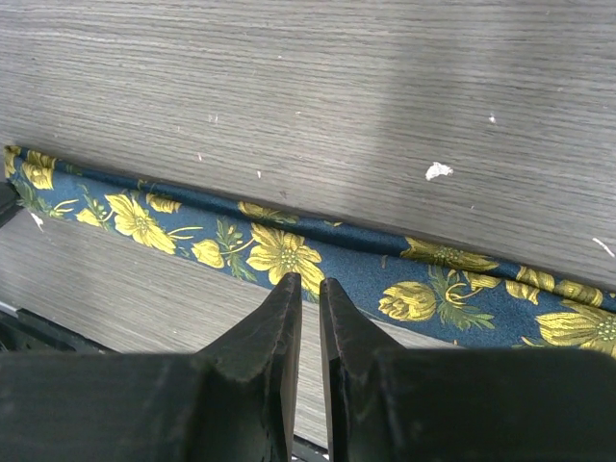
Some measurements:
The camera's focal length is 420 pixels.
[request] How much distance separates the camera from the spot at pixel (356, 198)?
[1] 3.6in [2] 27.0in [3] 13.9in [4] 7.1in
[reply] [4] 7.1in
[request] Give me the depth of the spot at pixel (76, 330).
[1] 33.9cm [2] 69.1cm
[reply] [1] 33.9cm
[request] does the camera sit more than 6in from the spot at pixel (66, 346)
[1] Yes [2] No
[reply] [1] Yes
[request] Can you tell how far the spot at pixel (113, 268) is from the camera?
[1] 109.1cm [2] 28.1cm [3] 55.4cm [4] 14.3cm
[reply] [2] 28.1cm
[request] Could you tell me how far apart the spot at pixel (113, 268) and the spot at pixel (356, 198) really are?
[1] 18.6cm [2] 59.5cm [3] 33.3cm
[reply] [1] 18.6cm
